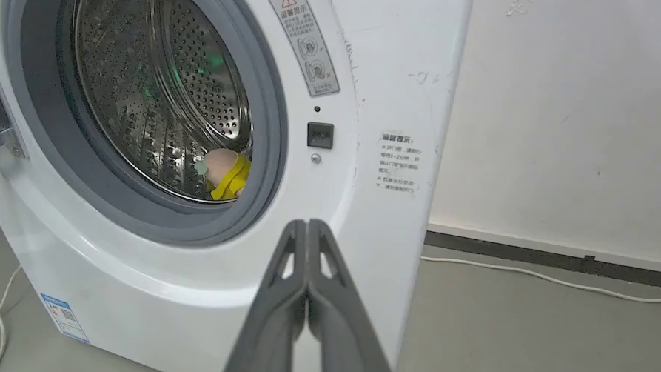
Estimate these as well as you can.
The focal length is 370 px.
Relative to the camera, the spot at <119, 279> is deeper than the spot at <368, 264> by 14 centimetres.
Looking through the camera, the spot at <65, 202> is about 46 centimetres away.
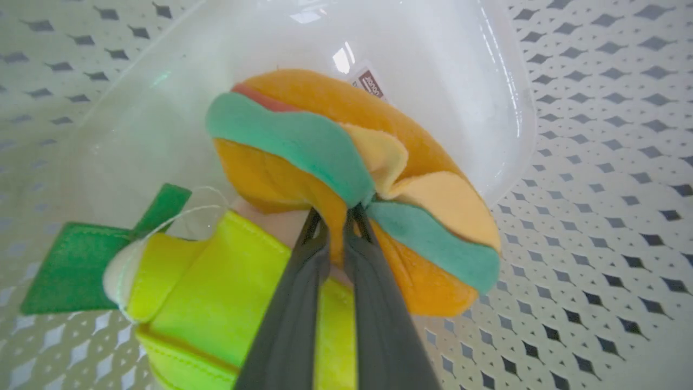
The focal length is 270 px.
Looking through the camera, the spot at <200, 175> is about 15 centimetres away.
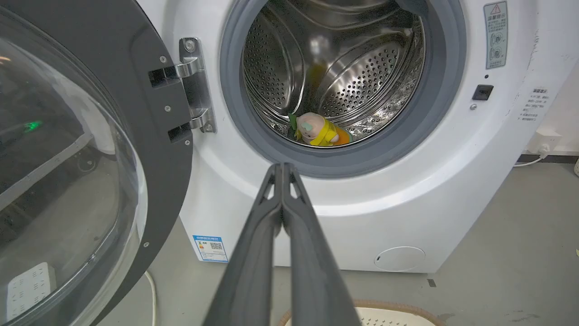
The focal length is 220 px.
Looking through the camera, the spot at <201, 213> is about 46 centimetres away.
